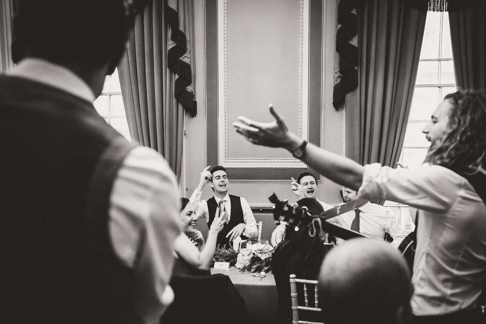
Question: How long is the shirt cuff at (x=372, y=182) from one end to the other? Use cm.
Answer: Approx. 11cm.

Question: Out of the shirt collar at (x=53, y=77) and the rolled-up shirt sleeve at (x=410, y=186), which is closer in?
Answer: The shirt collar.

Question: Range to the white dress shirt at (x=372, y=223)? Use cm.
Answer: Approx. 320cm.

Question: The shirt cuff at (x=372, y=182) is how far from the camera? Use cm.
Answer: Approx. 120cm.

